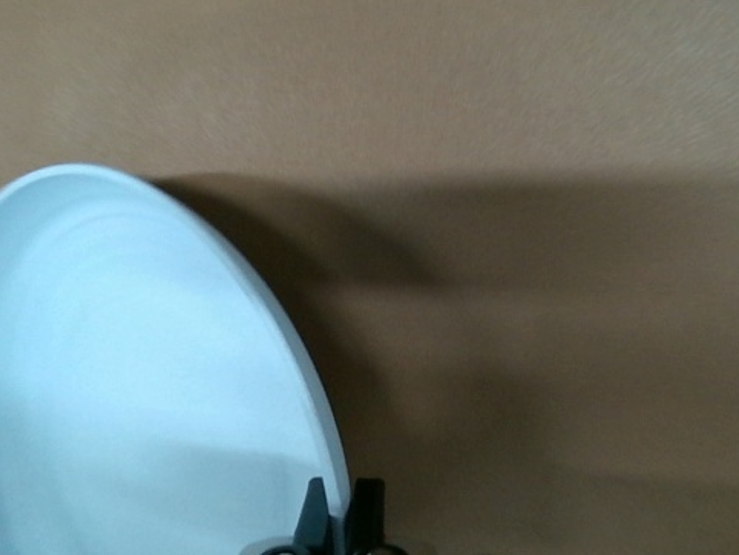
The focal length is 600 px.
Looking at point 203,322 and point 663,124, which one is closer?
point 663,124

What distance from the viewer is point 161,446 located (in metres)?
0.202

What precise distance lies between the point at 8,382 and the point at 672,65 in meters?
0.236

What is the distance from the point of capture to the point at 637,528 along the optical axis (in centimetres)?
16.0

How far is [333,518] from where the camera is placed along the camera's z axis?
14.0 centimetres

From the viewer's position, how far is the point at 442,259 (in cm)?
16.9

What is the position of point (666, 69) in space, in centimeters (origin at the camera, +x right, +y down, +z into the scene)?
(7.0, -4.9, 13.9)

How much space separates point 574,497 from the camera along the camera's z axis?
166 millimetres

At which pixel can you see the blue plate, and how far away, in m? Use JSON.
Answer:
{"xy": [123, 400], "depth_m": 0.205}

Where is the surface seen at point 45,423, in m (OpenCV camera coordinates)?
(-0.120, 0.055, 0.220)

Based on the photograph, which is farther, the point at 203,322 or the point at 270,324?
the point at 203,322

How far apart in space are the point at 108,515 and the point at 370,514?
0.425 feet

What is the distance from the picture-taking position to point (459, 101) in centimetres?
15.9

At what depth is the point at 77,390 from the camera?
21.2cm

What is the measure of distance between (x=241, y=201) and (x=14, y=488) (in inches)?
5.67

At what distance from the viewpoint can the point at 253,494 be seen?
187 mm

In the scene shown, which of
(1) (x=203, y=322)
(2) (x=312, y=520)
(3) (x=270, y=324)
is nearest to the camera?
(2) (x=312, y=520)

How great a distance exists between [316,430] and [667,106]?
4.50 inches
